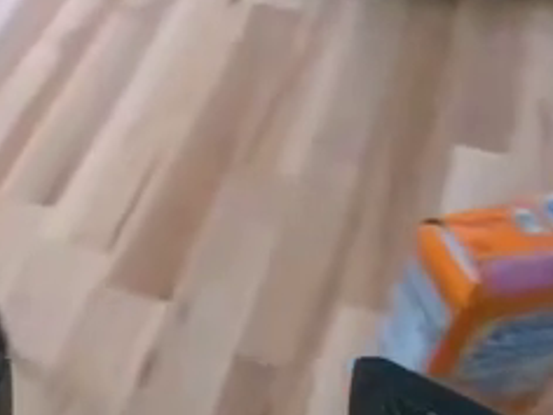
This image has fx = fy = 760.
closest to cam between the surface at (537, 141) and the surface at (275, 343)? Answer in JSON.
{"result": "surface at (275, 343)"}

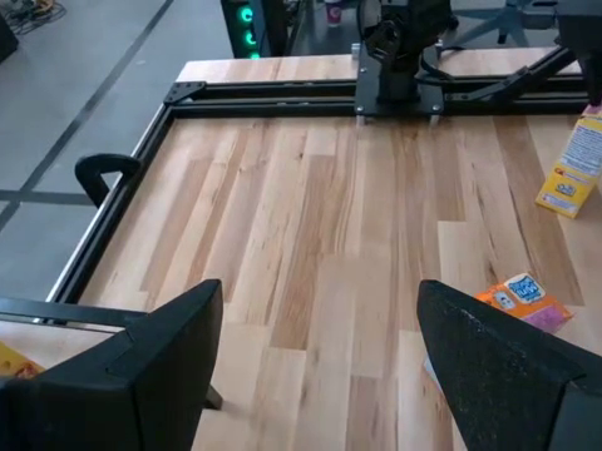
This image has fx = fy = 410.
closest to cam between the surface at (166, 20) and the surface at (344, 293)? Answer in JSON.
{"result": "surface at (344, 293)"}

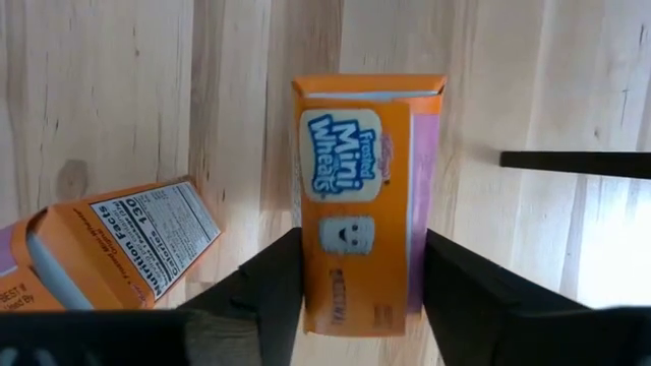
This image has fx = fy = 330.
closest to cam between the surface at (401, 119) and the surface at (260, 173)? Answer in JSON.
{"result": "surface at (401, 119)"}

